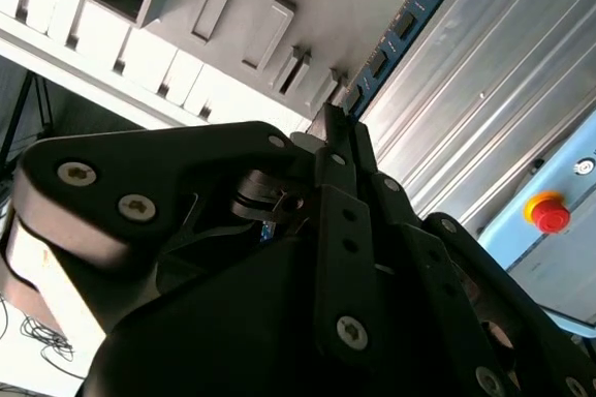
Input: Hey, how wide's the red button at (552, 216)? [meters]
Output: 0.03 m
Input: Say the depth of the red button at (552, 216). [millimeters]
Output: 349 mm
